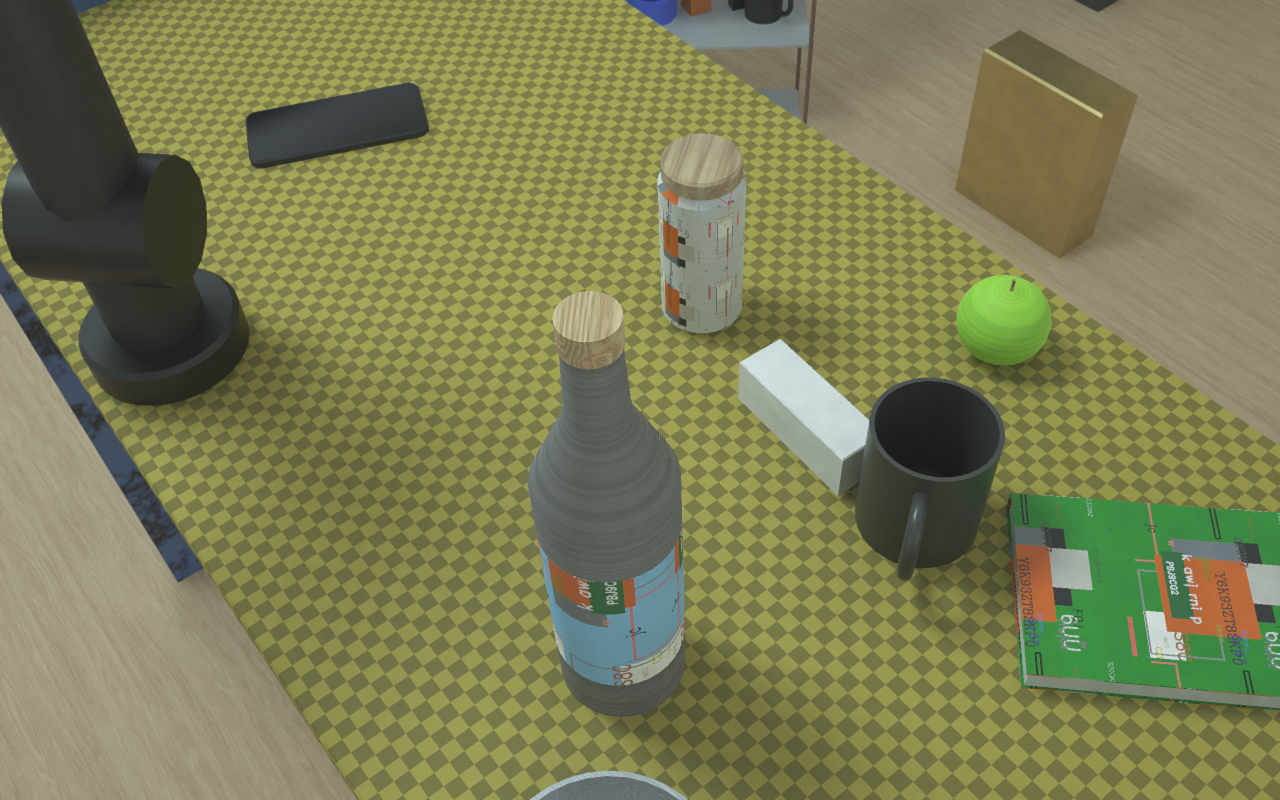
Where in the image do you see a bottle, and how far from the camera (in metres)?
(609, 523), 0.581 metres

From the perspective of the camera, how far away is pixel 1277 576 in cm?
75.2

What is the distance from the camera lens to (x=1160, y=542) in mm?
771

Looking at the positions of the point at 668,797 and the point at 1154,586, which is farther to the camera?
the point at 1154,586

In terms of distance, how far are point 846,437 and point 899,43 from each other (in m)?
2.037

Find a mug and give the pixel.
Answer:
(933, 446)

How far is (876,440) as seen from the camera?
736mm

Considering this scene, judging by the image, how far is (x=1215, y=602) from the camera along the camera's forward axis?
74.2 centimetres

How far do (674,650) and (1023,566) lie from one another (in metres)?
0.230

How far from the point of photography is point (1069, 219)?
2.125 m

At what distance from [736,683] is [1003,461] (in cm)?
24.8

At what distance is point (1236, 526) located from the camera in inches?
30.56

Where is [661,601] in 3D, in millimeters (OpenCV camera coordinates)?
(11, 106, 648)

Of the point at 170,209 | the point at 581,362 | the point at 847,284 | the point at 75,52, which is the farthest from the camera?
the point at 847,284

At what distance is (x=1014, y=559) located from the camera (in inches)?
30.87

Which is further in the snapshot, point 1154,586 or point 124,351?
point 124,351

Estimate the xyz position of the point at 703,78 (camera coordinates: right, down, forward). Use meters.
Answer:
(0.058, -0.294, 1.129)

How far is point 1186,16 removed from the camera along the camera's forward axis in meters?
2.659

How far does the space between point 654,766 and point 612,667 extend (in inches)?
2.83
